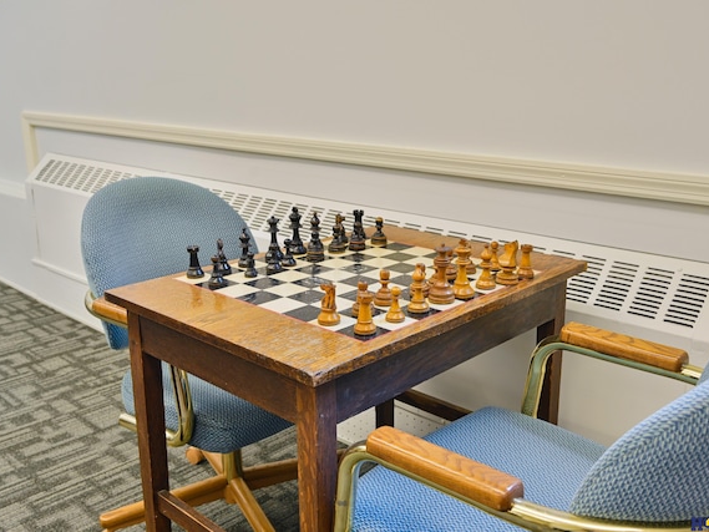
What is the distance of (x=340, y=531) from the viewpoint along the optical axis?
116 centimetres

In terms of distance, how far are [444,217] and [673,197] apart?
0.65 metres

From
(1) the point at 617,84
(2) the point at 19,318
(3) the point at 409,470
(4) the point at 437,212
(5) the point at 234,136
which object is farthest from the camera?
(2) the point at 19,318

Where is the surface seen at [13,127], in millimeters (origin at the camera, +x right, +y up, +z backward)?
(-1855, 751, -3947)

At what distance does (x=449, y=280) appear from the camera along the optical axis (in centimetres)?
151

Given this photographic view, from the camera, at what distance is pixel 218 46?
8.91ft

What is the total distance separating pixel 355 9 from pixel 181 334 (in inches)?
51.1

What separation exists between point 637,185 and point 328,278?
791 millimetres

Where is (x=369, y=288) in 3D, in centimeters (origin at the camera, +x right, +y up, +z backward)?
(3, -5, -148)

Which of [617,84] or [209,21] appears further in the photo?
[209,21]

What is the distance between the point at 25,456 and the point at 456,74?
1.78m

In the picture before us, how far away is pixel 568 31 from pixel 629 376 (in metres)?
0.85

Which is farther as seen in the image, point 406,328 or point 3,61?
point 3,61

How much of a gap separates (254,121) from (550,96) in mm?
1170

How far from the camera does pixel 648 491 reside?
0.85 m

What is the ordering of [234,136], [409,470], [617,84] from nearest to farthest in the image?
1. [409,470]
2. [617,84]
3. [234,136]

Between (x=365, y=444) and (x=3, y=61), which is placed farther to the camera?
(x=3, y=61)

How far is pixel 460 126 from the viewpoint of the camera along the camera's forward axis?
206 cm

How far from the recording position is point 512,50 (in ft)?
6.24

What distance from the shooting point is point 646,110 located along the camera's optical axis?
1.72 m

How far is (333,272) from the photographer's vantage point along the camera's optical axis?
1.60m

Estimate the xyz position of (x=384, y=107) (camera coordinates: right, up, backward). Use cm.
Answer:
(9, 48, -223)

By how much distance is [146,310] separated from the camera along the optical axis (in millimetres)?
1365
